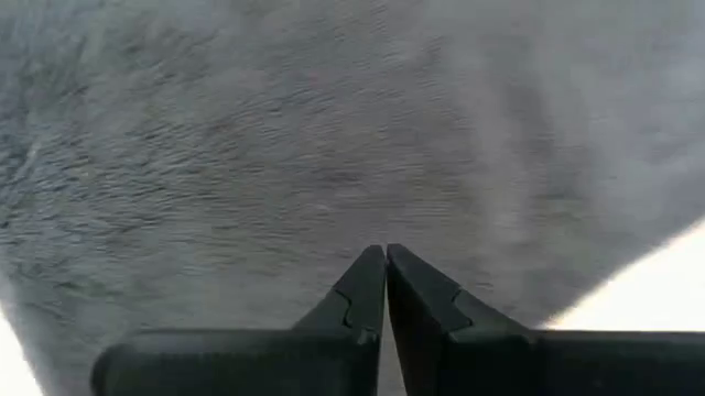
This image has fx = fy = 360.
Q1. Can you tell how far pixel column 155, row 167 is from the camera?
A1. I'd say 153 mm.

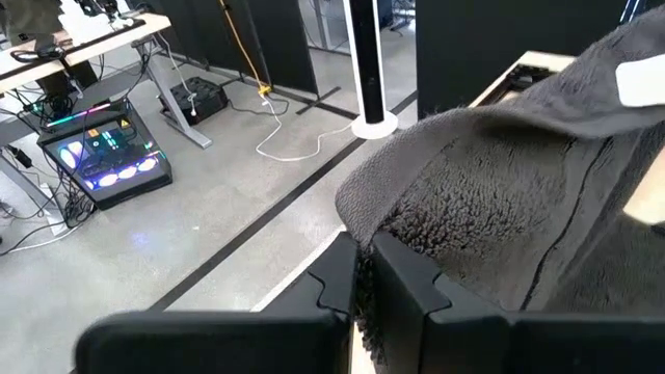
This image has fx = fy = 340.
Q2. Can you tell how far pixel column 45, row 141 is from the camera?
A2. I'd say 1805 mm.

